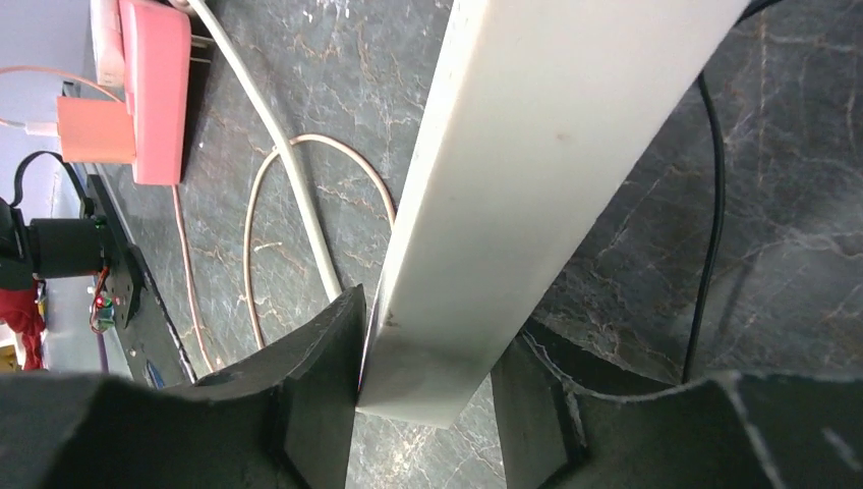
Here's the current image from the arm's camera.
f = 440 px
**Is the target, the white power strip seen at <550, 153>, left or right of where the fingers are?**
right

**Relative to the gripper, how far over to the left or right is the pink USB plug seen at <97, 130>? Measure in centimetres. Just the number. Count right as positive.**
-22.7

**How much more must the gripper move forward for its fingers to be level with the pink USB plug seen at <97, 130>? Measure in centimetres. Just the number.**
16.9

